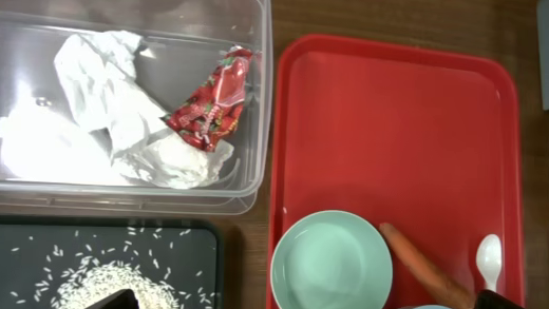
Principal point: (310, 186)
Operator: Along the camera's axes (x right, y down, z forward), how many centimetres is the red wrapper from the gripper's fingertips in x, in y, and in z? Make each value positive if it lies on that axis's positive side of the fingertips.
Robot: (-10.2, -9.7, 24.0)
